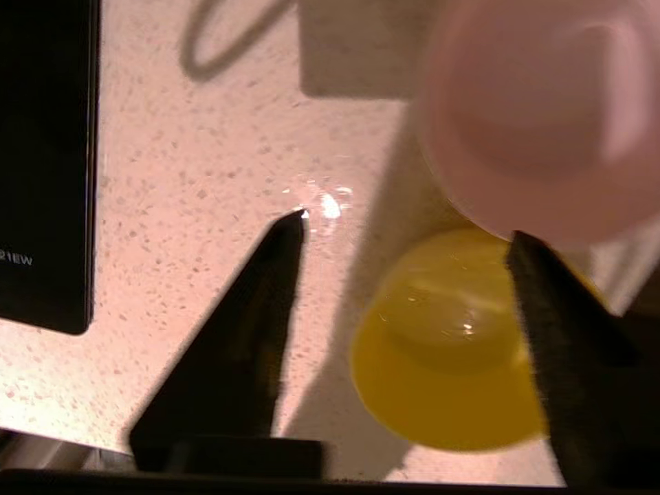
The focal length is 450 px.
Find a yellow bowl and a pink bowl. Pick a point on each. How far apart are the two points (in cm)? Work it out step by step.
Yellow bowl: at (447, 358), depth ≈ 27.5 cm
Pink bowl: at (585, 117), depth ≈ 21.3 cm
Gap in the image plane ≈ 14.0 cm
Depth gap = 27.5 - 21.3 = 6.2 cm
Straight-line distance = sqrt(gap in the image plane^2 + depth gap^2) = sqrt(14.0^2 + 6.2^2) = 15.3 cm
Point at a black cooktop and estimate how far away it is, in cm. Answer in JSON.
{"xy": [7, 158], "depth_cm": 22.5}
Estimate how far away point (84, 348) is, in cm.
28.8
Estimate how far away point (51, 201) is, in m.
0.235
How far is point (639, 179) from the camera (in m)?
0.215
